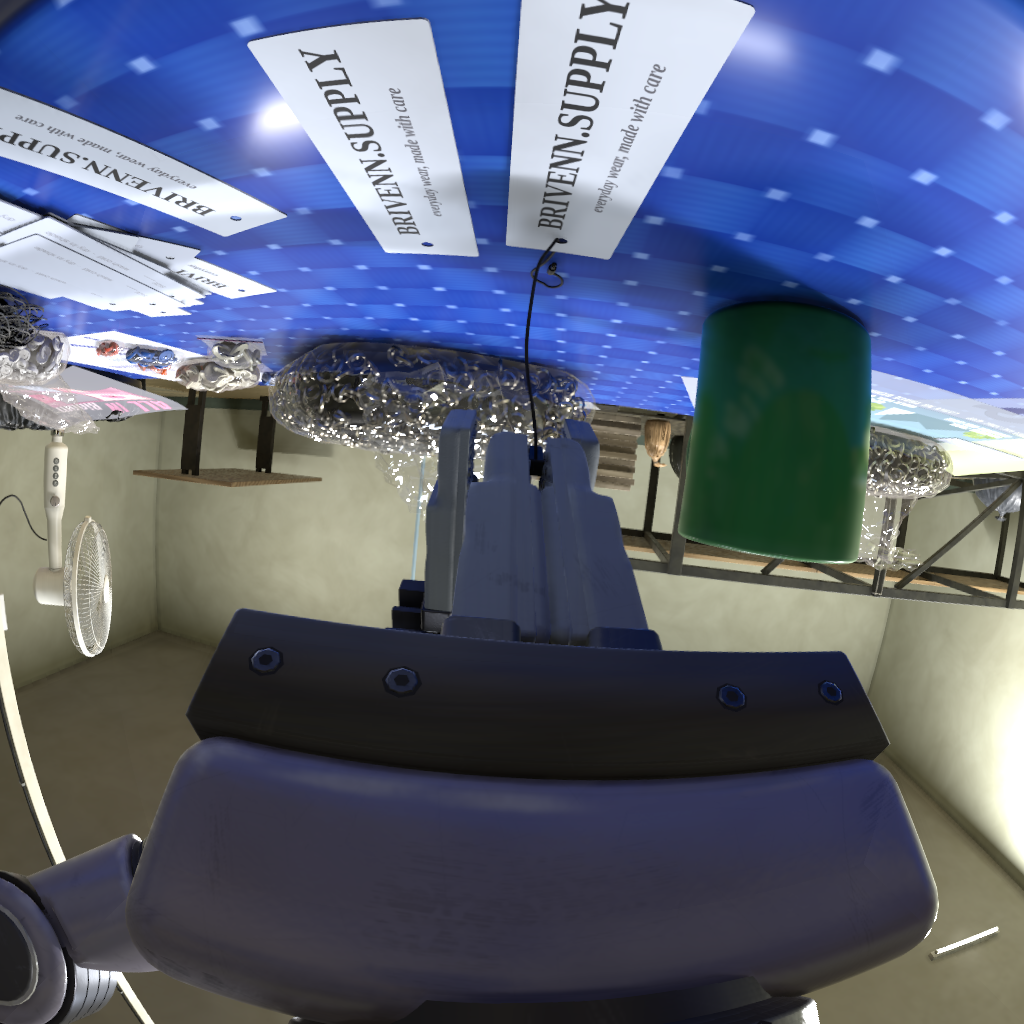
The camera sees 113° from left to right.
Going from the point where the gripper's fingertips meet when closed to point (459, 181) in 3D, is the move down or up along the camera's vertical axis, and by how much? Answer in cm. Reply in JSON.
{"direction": "up", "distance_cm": 7.7}

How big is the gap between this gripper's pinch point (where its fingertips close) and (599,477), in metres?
2.222

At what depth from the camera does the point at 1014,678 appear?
8.288ft

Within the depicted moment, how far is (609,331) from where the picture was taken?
25.5 centimetres

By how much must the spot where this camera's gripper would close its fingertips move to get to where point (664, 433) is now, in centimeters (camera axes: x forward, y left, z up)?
(206.7, -66.9, 33.7)

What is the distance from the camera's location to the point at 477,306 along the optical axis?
23.8cm

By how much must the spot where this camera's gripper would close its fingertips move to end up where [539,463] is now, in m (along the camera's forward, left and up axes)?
(-0.010, -0.002, 0.003)

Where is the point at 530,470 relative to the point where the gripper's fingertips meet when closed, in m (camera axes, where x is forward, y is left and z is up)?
(-0.009, 0.000, 0.001)

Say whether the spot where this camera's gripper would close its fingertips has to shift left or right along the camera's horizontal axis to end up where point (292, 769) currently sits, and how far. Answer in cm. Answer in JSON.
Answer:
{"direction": "left", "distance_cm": 2.9}

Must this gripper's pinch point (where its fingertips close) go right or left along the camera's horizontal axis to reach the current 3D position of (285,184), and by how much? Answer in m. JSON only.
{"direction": "left", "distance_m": 0.070}

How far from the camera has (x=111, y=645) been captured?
448.3cm

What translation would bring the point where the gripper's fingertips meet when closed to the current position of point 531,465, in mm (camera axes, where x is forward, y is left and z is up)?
(-10, 0, 2)

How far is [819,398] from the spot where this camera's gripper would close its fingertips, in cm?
10.8

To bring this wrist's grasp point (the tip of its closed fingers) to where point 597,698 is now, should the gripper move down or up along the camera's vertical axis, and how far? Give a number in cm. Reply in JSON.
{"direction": "down", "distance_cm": 3.4}

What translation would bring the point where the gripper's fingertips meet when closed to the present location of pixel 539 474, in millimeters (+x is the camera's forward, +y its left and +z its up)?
(-8, -2, 0)

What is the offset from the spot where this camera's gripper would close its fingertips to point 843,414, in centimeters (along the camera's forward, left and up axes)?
(0.7, -11.4, 2.5)

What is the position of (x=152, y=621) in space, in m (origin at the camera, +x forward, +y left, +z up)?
(5.221, 4.397, -1.339)
